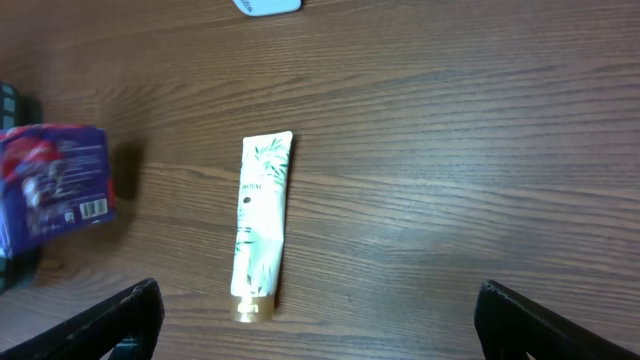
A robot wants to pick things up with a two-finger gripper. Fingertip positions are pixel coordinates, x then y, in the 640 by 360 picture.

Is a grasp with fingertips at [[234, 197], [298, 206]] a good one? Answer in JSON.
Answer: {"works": true}

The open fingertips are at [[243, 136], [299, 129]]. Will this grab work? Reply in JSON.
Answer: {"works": false, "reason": "slips"}

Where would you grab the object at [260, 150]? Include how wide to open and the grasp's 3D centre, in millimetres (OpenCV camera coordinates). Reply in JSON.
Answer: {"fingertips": [[235, 204], [297, 217]], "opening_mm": 85, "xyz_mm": [-62, 39, 389]}

